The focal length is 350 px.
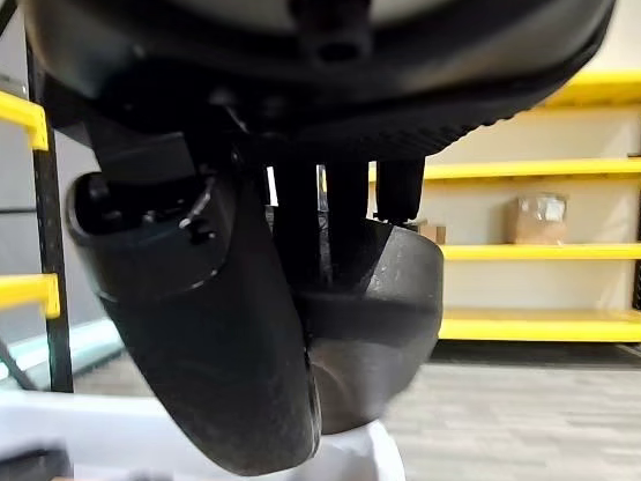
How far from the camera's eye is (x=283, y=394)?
88mm

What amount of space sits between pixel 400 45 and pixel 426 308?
0.083 m

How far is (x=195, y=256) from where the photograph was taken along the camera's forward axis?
0.064 meters

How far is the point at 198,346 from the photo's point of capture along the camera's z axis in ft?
0.240

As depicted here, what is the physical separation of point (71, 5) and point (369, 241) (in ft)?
0.276

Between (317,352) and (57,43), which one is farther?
(317,352)

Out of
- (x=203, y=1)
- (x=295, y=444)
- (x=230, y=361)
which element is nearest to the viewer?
(x=203, y=1)

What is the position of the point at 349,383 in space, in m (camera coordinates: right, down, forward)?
(0.011, 0.053, 0.127)

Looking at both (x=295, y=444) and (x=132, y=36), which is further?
(x=295, y=444)

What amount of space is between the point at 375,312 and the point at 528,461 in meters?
1.173

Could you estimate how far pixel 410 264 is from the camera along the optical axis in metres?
0.109

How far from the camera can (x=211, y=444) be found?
95mm

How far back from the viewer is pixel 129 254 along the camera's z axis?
0.061m

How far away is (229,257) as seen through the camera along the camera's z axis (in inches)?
2.67

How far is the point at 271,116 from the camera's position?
0.064m

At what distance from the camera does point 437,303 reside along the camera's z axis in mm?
121

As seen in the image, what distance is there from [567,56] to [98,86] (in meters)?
0.075

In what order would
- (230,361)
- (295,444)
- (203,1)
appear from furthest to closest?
(295,444) → (230,361) → (203,1)

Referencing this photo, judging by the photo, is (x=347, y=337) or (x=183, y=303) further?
(x=347, y=337)

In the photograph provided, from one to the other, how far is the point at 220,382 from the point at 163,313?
0.023m

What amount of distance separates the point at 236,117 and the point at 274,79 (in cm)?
1.0

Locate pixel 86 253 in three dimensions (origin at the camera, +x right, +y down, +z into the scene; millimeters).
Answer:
(-44, 3, 63)

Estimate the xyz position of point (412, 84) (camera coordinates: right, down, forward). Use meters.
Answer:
(0.015, -0.025, 0.059)
